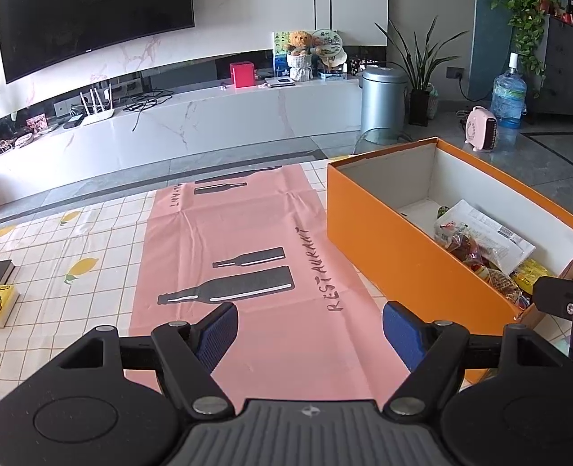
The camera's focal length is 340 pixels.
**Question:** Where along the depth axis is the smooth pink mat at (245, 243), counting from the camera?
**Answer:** Depth: 48.0 centimeters.

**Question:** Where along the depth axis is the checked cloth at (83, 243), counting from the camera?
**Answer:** Depth: 50.4 centimeters.

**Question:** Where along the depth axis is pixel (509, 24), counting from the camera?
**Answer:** Depth: 181.4 centimeters.

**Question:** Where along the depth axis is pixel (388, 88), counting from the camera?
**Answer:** Depth: 156.5 centimeters.

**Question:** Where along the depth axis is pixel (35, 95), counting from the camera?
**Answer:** Depth: 148.1 centimeters.

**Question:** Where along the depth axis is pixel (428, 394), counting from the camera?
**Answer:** Depth: 6.1 centimeters.

